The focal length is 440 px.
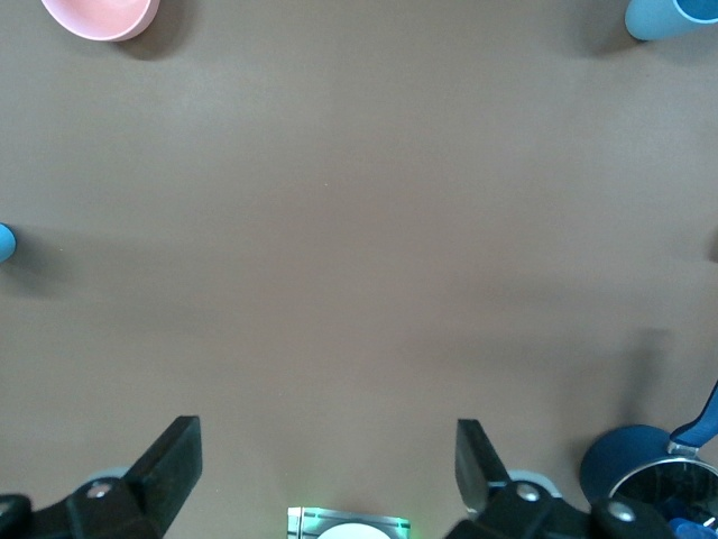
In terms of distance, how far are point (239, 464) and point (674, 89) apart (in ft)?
2.590

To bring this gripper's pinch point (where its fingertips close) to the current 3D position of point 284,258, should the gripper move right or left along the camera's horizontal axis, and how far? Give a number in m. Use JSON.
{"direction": "left", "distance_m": 0.095}

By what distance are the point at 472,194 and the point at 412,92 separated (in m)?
0.148

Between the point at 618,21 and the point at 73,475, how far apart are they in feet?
3.321

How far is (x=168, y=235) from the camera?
594 millimetres

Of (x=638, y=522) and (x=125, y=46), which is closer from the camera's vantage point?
(x=638, y=522)

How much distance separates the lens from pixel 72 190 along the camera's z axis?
586 mm

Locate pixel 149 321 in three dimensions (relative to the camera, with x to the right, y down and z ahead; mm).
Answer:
(-308, 73, 628)

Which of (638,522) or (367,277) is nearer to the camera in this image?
(638,522)

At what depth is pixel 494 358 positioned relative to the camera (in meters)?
0.614

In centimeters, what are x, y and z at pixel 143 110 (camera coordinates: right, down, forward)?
(-28.2, -20.7, 55.4)

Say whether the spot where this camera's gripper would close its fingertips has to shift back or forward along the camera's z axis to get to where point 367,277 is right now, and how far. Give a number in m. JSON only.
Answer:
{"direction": "forward", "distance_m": 0.431}

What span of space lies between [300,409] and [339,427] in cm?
6.5

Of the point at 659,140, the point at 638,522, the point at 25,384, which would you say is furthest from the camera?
the point at 25,384

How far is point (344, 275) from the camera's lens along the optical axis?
59.5 centimetres

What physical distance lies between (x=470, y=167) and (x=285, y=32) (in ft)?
0.923

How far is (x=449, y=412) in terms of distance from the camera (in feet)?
2.096

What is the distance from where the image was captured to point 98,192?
0.585 meters

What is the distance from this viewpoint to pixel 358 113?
54.2cm

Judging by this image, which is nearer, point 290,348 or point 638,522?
point 638,522

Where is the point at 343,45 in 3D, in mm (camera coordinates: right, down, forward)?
(-22, -273, 523)

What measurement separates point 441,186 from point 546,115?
15.3cm

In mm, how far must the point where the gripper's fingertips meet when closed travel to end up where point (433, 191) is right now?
441

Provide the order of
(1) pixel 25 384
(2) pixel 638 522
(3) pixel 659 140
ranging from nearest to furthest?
(2) pixel 638 522 → (3) pixel 659 140 → (1) pixel 25 384

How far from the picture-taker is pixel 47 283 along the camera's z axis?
62.1cm

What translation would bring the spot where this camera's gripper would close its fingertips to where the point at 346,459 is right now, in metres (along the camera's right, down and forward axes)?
(-0.013, 0.231, 0.505)

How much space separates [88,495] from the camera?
10.2cm
